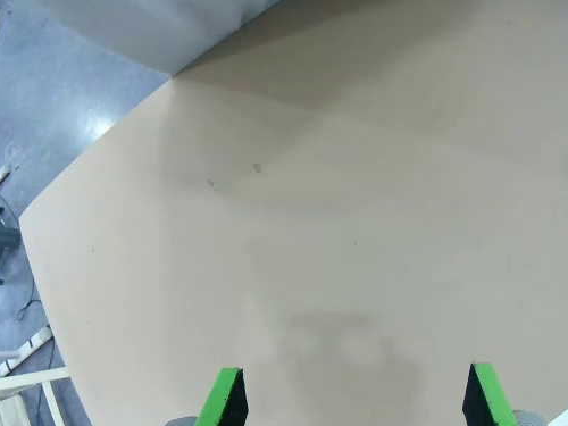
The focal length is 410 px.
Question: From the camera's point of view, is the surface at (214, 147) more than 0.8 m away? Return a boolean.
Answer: false

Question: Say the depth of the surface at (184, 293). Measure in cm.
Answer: 45.2 cm

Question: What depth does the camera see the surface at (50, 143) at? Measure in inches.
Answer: 69.9 in

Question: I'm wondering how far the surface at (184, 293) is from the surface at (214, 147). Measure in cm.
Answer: 17.4 cm

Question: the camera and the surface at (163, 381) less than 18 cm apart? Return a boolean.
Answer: false

